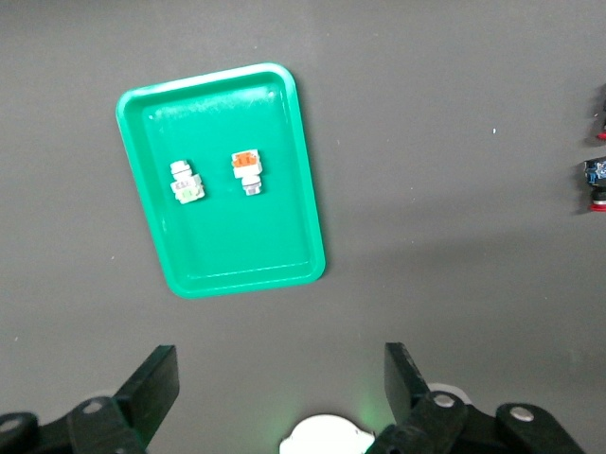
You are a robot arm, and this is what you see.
What's the depth to the green tray at (x=274, y=209)? Roughly is fine.
=> 59 centimeters
Measure how far the green tray at (x=274, y=209) sits above or below the gripper's centerline in the wrist view. Roughly is fine.
=> up 6 centimeters
Side offset from my fingertips to the green tray at (x=274, y=209)? Roughly is fine.
=> left 4 centimeters
